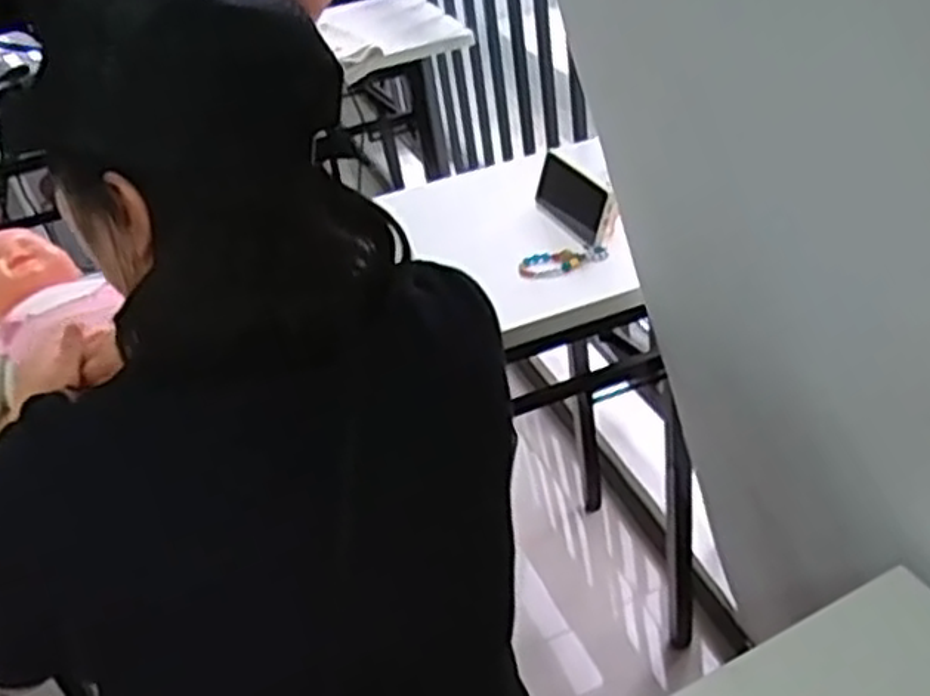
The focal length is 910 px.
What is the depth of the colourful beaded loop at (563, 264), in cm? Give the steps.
Edge pixels: (517, 268), (608, 256)
Actual size ~ 11.3 cm
Size in pixels = sqrt((608 - 517)**2 + (268 - 256)**2) = 92 px
Depth = focal length * actual size / size in pixels = 910 * 11.3 / 92 = 111.8 cm
